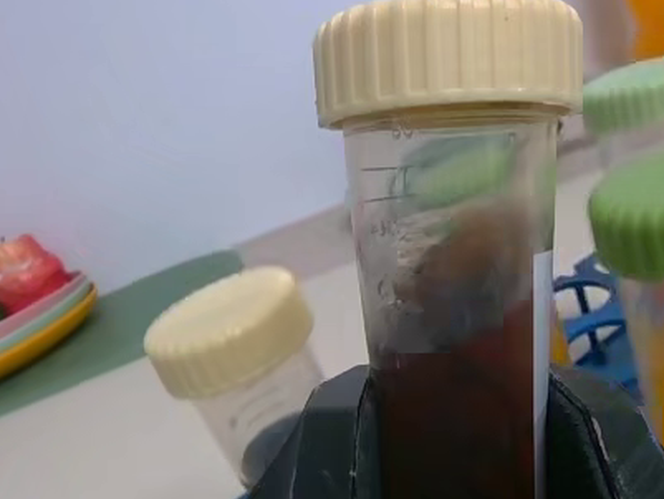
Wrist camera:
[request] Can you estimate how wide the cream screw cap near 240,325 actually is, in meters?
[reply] It's about 0.033 m across.
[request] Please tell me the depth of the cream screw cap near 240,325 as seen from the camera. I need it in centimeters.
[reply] Around 13.0 cm.
